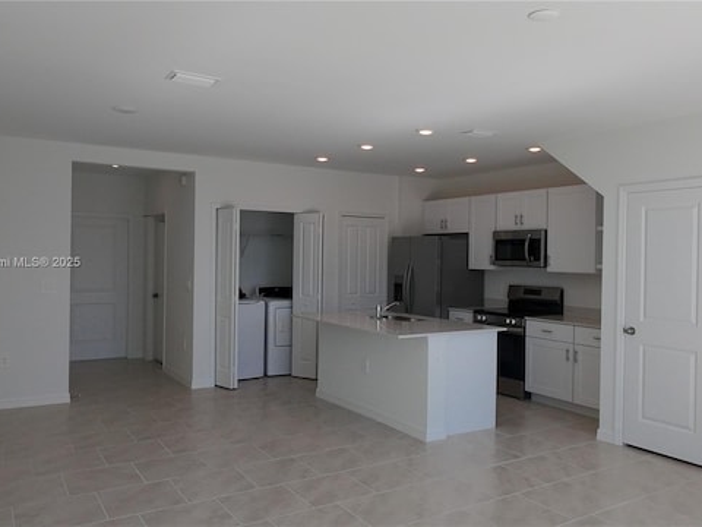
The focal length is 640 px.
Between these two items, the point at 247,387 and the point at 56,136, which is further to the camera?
the point at 247,387

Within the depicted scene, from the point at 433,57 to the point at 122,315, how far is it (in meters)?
6.48

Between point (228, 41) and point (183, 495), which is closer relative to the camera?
point (228, 41)

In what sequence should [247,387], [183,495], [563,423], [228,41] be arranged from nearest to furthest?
[228,41] → [183,495] → [563,423] → [247,387]

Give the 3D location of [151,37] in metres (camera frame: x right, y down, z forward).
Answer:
(-0.92, -1.04, 2.96)

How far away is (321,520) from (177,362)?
4200 millimetres

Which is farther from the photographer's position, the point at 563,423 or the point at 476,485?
the point at 563,423

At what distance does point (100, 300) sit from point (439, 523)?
20.4ft

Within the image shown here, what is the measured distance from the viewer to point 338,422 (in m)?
5.28

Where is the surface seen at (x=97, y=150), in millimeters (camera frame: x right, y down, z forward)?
(-2357, -1054, 5968)

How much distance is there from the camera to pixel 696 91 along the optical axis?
3.67 meters

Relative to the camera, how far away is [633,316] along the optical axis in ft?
15.0

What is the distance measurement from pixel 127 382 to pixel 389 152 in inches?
145

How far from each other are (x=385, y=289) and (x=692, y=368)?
156 inches

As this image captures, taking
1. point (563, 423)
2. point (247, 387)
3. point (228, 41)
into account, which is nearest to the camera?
point (228, 41)

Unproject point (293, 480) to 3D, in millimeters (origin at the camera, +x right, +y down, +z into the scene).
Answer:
(-352, 1324, 3897)

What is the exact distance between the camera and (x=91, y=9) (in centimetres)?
263

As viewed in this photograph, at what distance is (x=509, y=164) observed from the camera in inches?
264

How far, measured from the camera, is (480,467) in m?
4.19

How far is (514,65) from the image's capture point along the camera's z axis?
3.25 m

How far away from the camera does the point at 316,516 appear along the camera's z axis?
3.37 metres

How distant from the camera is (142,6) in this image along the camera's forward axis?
260cm

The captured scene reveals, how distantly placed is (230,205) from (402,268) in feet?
6.97
